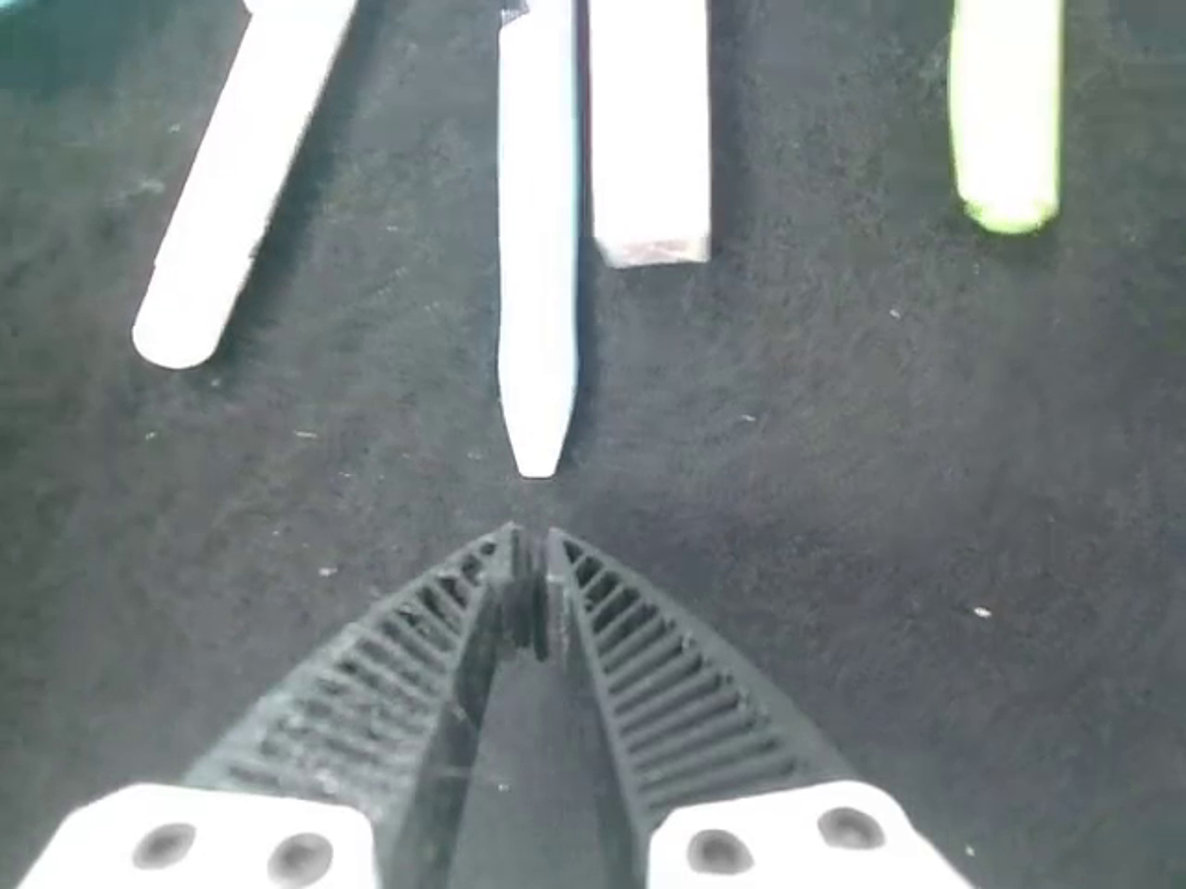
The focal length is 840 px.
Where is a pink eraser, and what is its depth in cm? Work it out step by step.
Location: (651, 128)
Endpoints: (590, 134), (710, 134)
Size in the image = 710 - 590 = 120 px
Actual size ≈ 2.0 cm
Distance from the camera = focal length * actual size / size in the image = 840 * 2.0 / 120 = 14.0 cm
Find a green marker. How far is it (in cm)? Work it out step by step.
Location: (1007, 110)
Endpoints: (950, 115), (1061, 118)
Size in the image = sqrt((1061 - 950)^2 + (118 - 115)^2) = 111 px
Actual size ≈ 1.8 cm
Distance from the camera = focal length * actual size / size in the image = 840 * 1.8 / 111 = 13.6 cm
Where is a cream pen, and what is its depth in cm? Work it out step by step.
Location: (241, 178)
Endpoints: (195, 160), (280, 192)
Size in the image = sqrt((280 - 195)^2 + (192 - 160)^2) = 91 px
Actual size ≈ 1.6 cm
Distance from the camera = focal length * actual size / size in the image = 840 * 1.6 / 91 = 14.8 cm
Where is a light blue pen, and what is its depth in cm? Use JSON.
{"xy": [538, 241], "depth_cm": 14.2}
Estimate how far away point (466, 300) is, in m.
0.147
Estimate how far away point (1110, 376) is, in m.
0.140
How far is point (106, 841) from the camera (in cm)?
7.2
